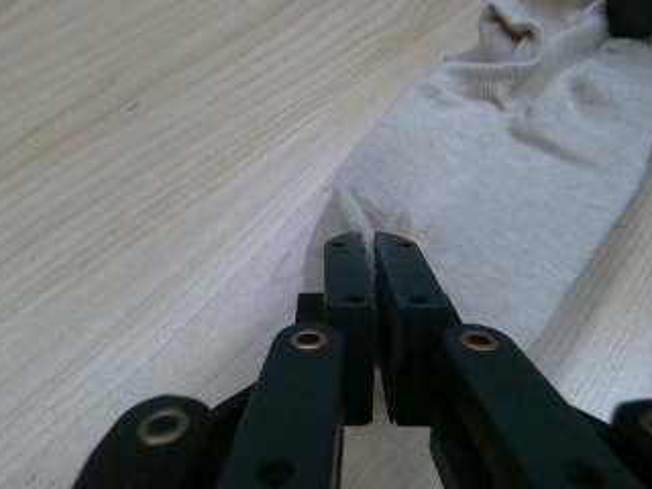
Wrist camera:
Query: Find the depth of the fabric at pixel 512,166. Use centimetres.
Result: 15.0 centimetres
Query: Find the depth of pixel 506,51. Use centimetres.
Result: 17.7 centimetres
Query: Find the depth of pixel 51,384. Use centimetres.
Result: 13.5 centimetres
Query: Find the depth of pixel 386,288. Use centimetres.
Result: 8.7 centimetres
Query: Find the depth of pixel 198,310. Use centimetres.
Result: 14.7 centimetres
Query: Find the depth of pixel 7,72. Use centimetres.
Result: 20.6 centimetres
